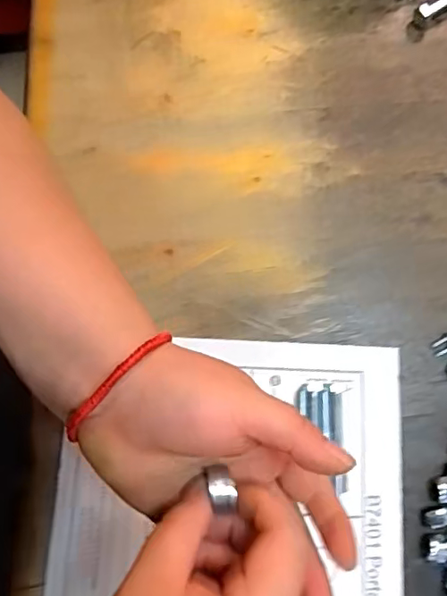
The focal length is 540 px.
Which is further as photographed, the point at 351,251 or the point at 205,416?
the point at 351,251

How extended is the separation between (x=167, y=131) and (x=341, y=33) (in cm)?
16.4

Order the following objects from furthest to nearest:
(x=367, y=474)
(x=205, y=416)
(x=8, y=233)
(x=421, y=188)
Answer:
(x=421, y=188), (x=367, y=474), (x=8, y=233), (x=205, y=416)

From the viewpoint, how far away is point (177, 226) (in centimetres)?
39.6

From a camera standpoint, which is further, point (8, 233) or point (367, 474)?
point (367, 474)

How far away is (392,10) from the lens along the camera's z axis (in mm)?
422

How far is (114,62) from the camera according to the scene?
0.41 m

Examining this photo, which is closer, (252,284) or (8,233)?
(8,233)

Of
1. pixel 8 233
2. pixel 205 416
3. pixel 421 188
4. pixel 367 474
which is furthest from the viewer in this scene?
pixel 421 188

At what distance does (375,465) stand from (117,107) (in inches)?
12.62

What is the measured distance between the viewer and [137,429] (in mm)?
247

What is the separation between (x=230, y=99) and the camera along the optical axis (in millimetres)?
412

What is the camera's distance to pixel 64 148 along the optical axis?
40.6 cm

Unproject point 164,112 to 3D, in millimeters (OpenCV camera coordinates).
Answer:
(-45, -145, 412)

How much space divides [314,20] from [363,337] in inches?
10.16

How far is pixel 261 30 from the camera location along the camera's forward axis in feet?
1.38

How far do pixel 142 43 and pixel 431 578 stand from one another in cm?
43.6

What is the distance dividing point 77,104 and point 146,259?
13.5 centimetres

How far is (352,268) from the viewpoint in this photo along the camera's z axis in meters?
0.39

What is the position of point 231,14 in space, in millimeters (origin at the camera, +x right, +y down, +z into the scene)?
(7, -229, 421)

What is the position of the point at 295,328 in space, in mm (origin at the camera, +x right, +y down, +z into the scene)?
(51, 20, 379)

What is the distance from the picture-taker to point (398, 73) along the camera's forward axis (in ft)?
1.37

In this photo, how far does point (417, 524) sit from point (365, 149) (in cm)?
26.7
